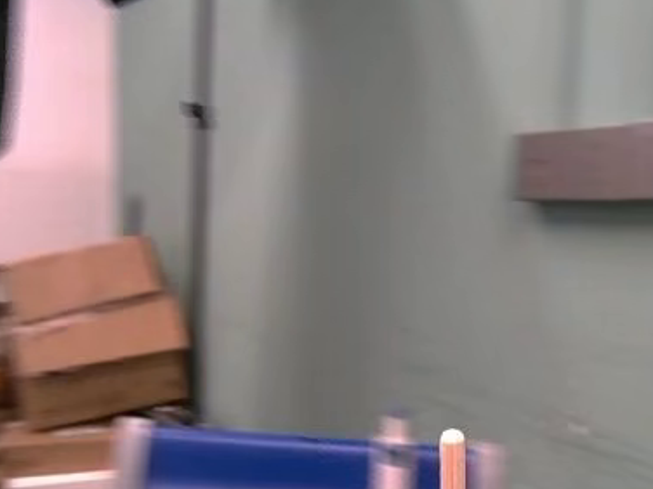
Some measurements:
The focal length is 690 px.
Q: Which has the larger distance to the camera, pixel (257, 423) or pixel (72, 141)?
A: pixel (72, 141)
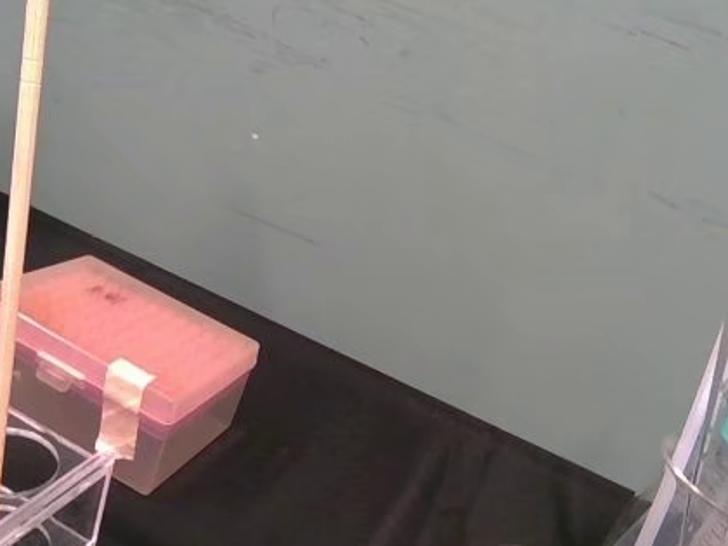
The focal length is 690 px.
Q: Which has the larger distance to the camera, pixel (605, 411) or pixel (260, 538)?
A: pixel (605, 411)
